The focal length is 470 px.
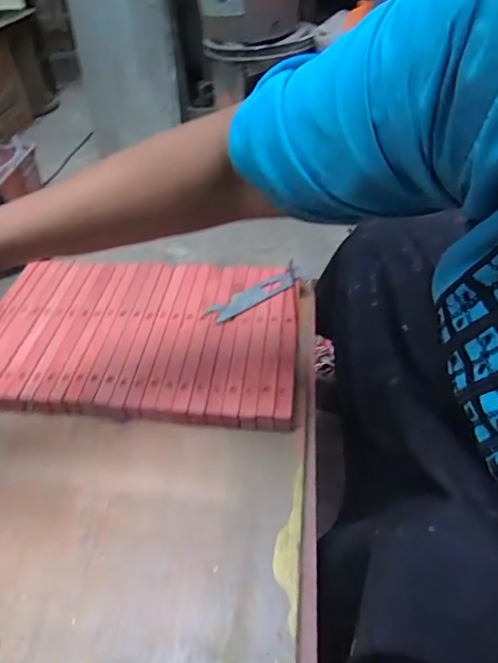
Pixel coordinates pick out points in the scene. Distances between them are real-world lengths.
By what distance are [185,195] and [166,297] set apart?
0.245m

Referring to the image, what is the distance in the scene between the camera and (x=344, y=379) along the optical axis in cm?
55.5

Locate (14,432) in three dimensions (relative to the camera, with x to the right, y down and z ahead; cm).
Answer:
(-24.1, 10.2, 47.1)

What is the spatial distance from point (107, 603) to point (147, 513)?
0.071m

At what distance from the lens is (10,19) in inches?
67.88

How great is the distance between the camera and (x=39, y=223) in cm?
30.7

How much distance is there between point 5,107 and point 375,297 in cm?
183.4

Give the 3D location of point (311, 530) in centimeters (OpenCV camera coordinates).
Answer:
(4.8, 16.0, 40.0)

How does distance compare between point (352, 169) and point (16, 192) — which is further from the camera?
point (16, 192)

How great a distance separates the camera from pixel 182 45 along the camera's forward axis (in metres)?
1.377

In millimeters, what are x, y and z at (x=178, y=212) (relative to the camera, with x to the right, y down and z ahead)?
(-52, -87, 333)

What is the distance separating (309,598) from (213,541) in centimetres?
8.2

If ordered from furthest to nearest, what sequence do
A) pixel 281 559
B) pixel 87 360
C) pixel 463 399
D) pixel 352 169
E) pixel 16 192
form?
pixel 16 192
pixel 87 360
pixel 281 559
pixel 463 399
pixel 352 169

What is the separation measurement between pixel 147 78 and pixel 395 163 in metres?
1.375

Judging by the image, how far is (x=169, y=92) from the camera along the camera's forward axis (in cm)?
143.2

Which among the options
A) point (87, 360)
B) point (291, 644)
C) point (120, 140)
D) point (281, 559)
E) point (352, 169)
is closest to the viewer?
point (352, 169)

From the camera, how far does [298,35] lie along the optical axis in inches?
48.98

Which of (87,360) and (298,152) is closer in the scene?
(298,152)

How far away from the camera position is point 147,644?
0.345 m

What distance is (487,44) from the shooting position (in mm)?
184

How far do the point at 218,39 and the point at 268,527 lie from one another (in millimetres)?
1209

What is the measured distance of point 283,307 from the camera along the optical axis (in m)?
0.542

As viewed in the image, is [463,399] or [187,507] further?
[187,507]
